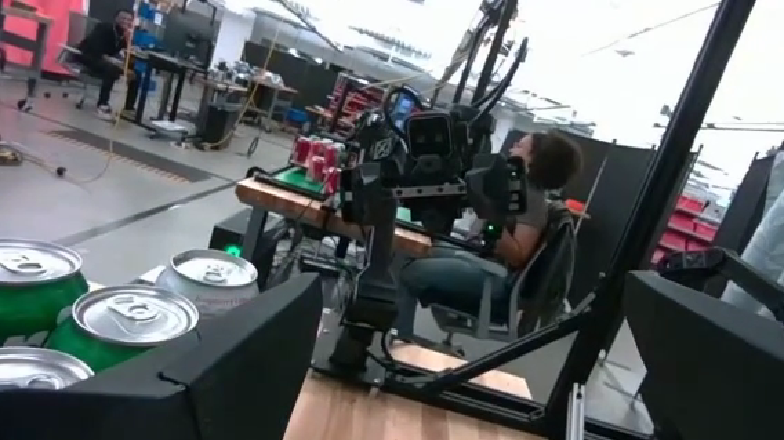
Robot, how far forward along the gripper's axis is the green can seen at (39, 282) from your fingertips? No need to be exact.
10 cm
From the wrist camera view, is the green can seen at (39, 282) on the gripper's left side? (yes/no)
yes
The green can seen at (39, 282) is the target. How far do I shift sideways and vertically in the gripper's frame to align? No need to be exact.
20 cm left, 5 cm down
